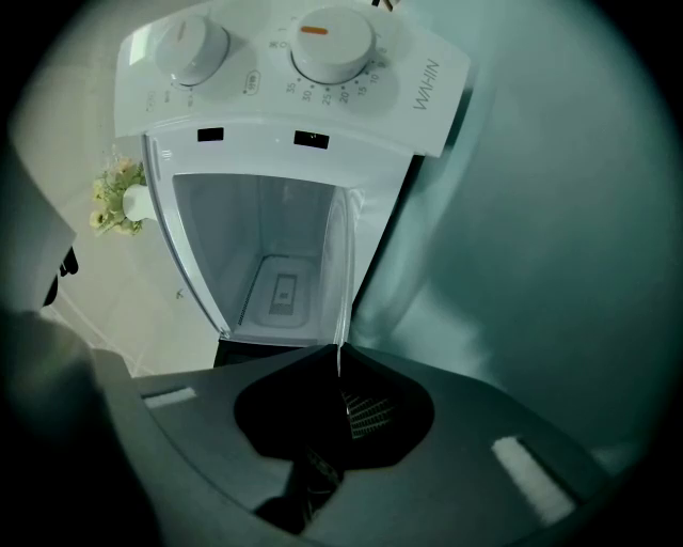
Please report the distance between the lens and pixel (x=378, y=291). (Unit: millimeters) A rough figure will do. Digits only. Answer: 188
What is the distance between the camera and pixel (x=223, y=189)? (Unit: millimeters) A rough figure will do. Digits only. Answer: 187
Looking at this photo, what's the depth of pixel (x=211, y=151)? (Unit: millimeters) A rough figure will do. Digits only. Answer: 88
Please compute the straight-line distance between pixel (x=392, y=198) and pixel (x=254, y=295). (Unit: millimeters) A rough figure will do. Digits only. Answer: 351
